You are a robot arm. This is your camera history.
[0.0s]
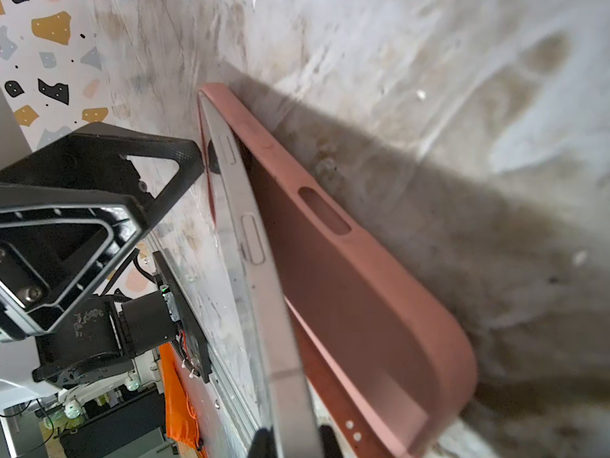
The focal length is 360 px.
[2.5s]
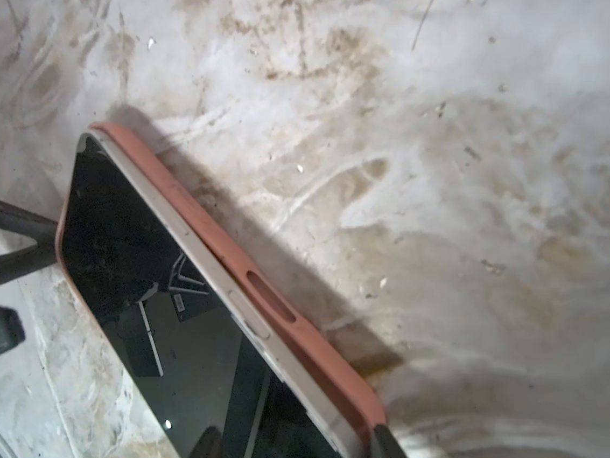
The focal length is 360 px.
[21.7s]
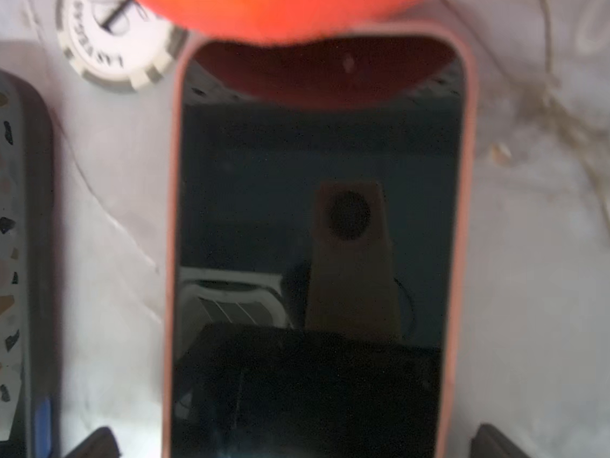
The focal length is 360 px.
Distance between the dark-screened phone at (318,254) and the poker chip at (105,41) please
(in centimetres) 8.3
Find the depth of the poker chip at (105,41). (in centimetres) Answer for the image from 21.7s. 10.3
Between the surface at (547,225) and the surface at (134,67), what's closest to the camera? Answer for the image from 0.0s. surface at (547,225)
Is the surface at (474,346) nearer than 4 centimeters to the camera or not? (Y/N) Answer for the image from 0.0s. N
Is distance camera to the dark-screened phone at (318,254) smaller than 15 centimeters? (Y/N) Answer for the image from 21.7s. Y
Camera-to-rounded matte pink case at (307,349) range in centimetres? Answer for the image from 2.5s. 10.3
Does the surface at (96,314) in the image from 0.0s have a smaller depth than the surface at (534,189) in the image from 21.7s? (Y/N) N
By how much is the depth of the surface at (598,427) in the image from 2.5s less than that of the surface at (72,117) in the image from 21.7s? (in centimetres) 2.4
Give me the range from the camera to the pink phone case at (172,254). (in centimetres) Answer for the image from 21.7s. 9.9
